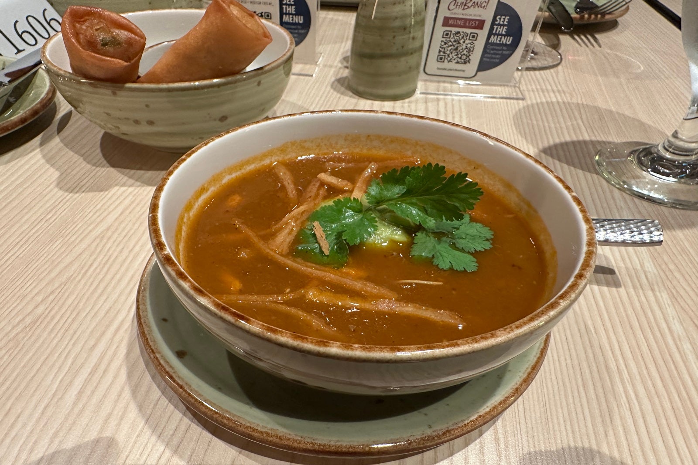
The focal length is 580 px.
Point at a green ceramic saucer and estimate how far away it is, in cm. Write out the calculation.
Location: (303, 404)
Edges: (147, 354), (494, 418)
Apparent size = √((494 - 147)² + (418 - 354)²) = 353 px
Real size ≈ 12.4 cm
Depth = focal length × real size / apparent size = 580 × 12.4 / 353 = 20.4 cm
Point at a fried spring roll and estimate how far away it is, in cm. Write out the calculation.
Location: (102, 44)
Edges: (63, 16), (138, 69)
Apparent size = √((138 - 63)² + (69 - 16)²) = 92 px
Real size ≈ 4.8 cm
Depth = focal length × real size / apparent size = 580 × 4.8 / 92 = 30.3 cm
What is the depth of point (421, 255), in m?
0.25
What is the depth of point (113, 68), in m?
0.30
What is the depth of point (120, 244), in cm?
29.3
